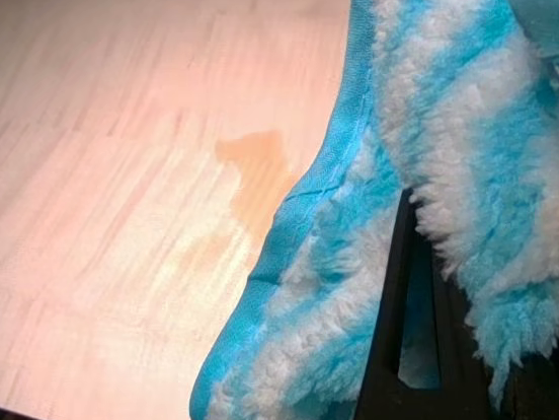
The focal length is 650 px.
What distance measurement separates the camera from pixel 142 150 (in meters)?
0.520

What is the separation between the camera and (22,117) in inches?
22.76

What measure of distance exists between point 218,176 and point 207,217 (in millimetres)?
33

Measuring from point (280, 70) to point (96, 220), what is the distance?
172 millimetres

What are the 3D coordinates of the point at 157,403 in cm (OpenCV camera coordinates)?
(-7.1, 11.7, 41.8)

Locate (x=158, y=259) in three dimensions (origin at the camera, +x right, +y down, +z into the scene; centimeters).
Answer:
(-7.9, 3.3, 46.9)

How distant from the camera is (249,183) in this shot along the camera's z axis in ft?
1.548

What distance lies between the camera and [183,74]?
1.784ft

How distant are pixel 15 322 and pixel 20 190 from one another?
107 millimetres

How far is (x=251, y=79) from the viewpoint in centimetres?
51.7

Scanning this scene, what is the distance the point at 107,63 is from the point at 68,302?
0.209 m

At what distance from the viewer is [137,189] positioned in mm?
505

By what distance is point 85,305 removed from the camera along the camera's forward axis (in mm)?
470

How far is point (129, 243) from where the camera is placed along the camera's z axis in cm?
48.3

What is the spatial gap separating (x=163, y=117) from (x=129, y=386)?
0.672 feet

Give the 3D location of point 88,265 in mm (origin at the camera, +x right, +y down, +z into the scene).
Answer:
(-127, 38, 485)

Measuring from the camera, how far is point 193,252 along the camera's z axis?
1.514 feet
